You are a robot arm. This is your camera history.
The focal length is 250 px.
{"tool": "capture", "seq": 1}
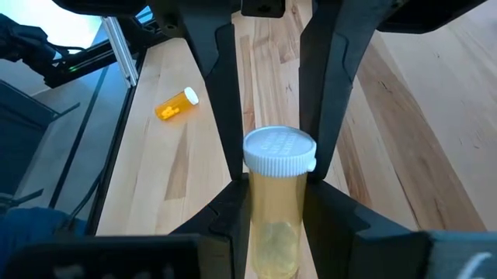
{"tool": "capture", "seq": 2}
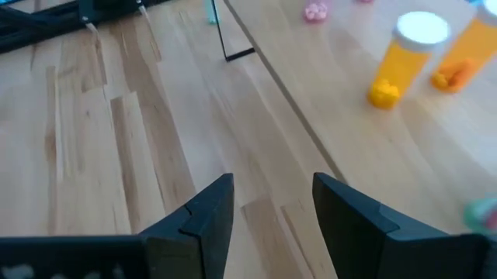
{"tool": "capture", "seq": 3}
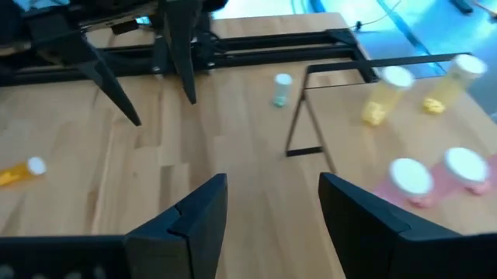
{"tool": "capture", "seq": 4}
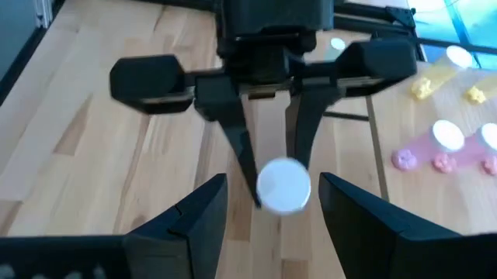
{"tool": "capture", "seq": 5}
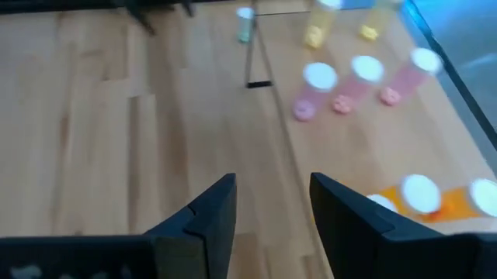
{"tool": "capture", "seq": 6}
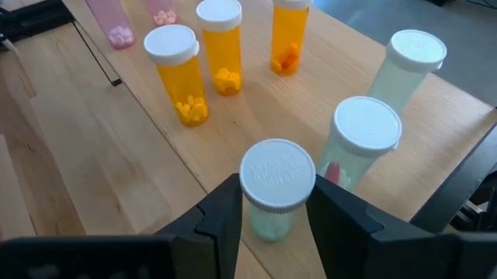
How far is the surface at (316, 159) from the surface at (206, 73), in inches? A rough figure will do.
As the crow flies, the surface at (316, 159) to the surface at (206, 73) is 4 in.
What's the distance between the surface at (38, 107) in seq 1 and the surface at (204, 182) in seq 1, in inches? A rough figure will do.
The surface at (204, 182) in seq 1 lies at a distance from the surface at (38, 107) in seq 1 of about 101 in.
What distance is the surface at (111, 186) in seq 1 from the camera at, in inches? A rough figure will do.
From where the picture was taken, the surface at (111, 186) in seq 1 is about 14 in away.
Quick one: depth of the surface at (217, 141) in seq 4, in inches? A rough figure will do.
By my estimate, the surface at (217, 141) in seq 4 is 16 in from the camera.
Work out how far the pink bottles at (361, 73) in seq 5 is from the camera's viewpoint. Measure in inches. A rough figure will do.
The camera is separated from the pink bottles at (361, 73) in seq 5 by 8 in.
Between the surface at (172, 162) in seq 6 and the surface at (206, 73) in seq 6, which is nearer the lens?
Comparing the surface at (206, 73) in seq 6 and the surface at (172, 162) in seq 6, the smaller distance from the camera belongs to the surface at (206, 73) in seq 6.
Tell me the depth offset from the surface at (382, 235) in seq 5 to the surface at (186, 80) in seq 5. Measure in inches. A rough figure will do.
Subtracting the depth of the surface at (382, 235) in seq 5 from that of the surface at (186, 80) in seq 5 gives 15 in.
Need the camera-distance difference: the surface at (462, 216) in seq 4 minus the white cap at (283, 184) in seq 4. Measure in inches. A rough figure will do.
The camera's distance to the surface at (462, 216) in seq 4 is greater than its distance to the white cap at (283, 184) in seq 4 by 4 in.
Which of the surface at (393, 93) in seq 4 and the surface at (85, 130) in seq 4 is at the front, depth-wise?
Between the surface at (85, 130) in seq 4 and the surface at (393, 93) in seq 4, the nearer to the camera turns out to be the surface at (393, 93) in seq 4.
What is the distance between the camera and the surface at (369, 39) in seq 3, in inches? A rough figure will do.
The depth of the surface at (369, 39) in seq 3 is 79 in.
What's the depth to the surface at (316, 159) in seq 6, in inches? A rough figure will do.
Along the camera's viewing axis, the surface at (316, 159) in seq 6 is 6 in out.
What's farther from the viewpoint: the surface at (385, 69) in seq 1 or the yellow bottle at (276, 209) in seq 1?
Depth comparison of the surface at (385, 69) in seq 1 and the yellow bottle at (276, 209) in seq 1: the farther is the surface at (385, 69) in seq 1.
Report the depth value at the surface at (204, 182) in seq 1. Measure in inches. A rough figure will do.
Looking through the camera, the surface at (204, 182) in seq 1 is about 12 in away.
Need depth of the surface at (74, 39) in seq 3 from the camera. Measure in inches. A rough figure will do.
The estimated depth of the surface at (74, 39) in seq 3 from the camera is 7 in.
